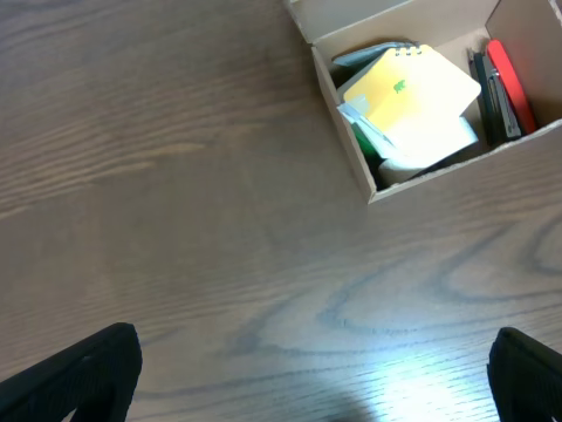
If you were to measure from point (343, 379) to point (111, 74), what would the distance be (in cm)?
42.8

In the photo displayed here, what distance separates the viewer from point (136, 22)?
459mm

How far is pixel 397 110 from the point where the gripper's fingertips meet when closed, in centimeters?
24.3

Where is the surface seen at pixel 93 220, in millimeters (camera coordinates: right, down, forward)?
(-212, 11, 448)

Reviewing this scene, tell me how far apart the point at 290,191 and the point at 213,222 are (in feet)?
0.30

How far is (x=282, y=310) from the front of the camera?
400mm

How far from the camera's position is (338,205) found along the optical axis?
0.40m

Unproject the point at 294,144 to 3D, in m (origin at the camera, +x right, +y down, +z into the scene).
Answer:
(0.016, -0.071, 0.412)

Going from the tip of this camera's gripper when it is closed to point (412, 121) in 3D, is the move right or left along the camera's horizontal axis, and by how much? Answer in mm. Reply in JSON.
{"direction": "right", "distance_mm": 96}

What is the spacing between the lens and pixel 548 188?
1.184ft

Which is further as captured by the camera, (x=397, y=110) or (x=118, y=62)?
(x=118, y=62)

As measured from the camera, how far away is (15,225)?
1.526ft

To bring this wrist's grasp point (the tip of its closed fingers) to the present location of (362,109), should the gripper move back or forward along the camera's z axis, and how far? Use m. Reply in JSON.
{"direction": "forward", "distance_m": 0.203}

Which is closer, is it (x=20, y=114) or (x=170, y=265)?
(x=170, y=265)

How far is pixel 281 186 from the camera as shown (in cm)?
41.1

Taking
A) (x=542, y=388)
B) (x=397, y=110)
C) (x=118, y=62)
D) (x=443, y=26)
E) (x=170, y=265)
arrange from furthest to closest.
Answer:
(x=118, y=62) > (x=170, y=265) > (x=443, y=26) > (x=397, y=110) > (x=542, y=388)

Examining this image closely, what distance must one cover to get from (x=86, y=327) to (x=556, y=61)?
53.1 cm

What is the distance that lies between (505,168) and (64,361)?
0.41 m

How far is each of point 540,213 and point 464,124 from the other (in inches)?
6.19

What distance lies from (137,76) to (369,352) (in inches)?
15.73

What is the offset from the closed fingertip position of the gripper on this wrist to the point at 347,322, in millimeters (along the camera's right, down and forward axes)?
(62, 81, 292)

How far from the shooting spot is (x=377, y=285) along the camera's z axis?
38.4 cm

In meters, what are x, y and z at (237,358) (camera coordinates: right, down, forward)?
(-0.045, 0.155, 0.404)

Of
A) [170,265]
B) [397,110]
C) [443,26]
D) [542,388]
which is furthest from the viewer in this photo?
[170,265]

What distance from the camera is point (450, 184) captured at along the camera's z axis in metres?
0.38

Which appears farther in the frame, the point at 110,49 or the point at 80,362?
the point at 110,49

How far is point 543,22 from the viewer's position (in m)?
0.29
